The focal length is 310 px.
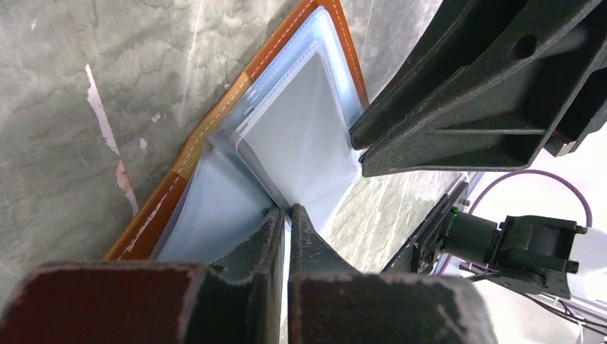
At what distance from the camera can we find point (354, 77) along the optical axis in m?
0.168

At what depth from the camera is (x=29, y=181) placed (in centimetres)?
7.7

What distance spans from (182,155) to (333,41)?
89 millimetres

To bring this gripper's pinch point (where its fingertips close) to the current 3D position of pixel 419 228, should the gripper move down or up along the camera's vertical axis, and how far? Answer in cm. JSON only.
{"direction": "down", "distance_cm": 4.8}

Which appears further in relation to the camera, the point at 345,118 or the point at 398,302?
the point at 345,118

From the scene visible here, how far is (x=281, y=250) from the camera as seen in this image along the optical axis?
9.7cm

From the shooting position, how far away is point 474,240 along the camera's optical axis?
39.5cm

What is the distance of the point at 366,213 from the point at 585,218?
0.573 meters

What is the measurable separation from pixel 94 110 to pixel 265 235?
0.200ft

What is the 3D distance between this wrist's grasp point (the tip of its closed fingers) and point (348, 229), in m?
0.087

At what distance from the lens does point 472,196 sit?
1.902 ft

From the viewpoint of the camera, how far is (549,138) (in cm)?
14.6

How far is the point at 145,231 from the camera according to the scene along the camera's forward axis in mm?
100

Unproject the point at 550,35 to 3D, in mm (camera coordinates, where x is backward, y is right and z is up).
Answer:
(-103, 84, 47)

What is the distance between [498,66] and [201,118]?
0.112 m

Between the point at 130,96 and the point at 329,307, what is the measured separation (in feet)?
0.285

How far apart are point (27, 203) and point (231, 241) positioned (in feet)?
0.216

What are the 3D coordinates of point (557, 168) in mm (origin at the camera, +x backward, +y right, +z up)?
(-569, 476, 11)

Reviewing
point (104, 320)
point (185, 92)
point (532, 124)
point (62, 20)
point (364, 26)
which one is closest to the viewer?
point (104, 320)

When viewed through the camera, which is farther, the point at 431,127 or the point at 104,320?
the point at 431,127

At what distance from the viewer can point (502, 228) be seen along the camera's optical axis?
397 millimetres

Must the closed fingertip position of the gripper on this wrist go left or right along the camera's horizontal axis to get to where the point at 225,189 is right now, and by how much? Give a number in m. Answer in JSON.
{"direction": "left", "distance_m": 0.024}

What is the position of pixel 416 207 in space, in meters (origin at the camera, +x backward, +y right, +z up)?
(-0.337, 0.124, -0.037)

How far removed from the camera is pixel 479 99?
0.133 metres

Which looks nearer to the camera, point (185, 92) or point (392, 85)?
point (185, 92)

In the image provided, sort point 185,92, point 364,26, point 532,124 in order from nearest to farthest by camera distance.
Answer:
1. point 185,92
2. point 532,124
3. point 364,26

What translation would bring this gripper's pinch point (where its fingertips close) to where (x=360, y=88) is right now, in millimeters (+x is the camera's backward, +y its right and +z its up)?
(-29, 39, 67)
